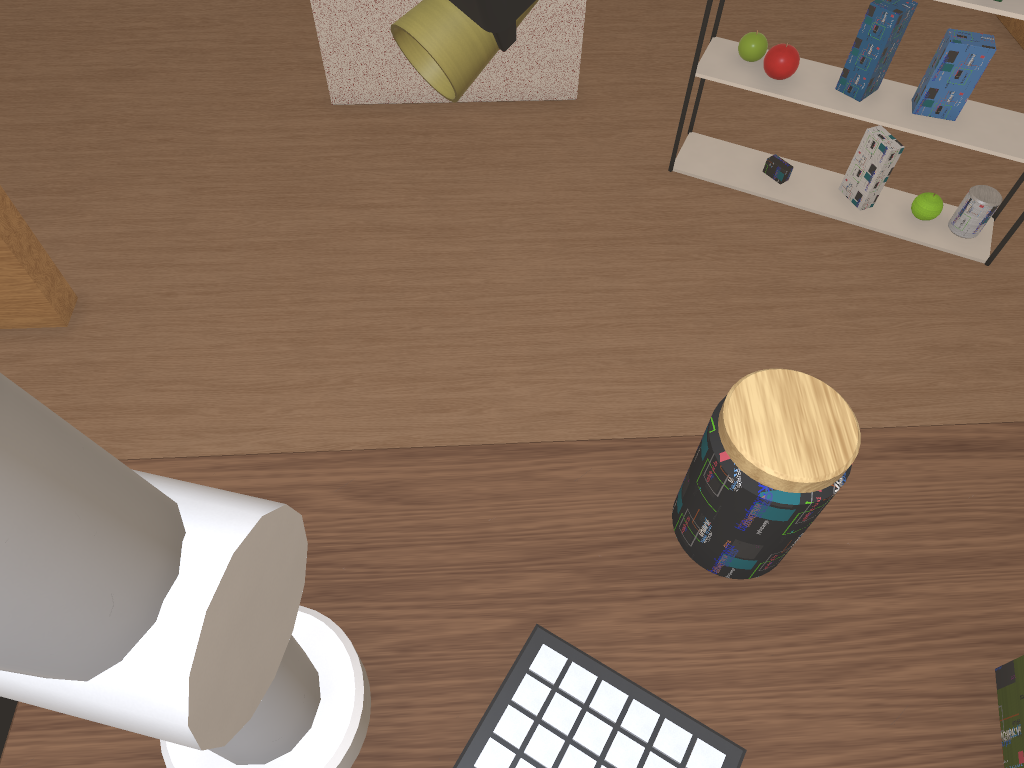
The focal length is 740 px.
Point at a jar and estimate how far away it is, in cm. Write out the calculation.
Pixel: (764, 471)
Edge pixels: (706, 428), (815, 517)
Apparent span = √((815 − 706)² + (517 − 428)²) = 141 px
Physical span ≈ 7.2 cm
Distance = focal length × physical span ÷ apparent span = 740 × 7.2 ÷ 141 = 37.8 cm
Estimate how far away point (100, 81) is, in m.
2.15
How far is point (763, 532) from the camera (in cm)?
40.3
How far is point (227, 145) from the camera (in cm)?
199.1
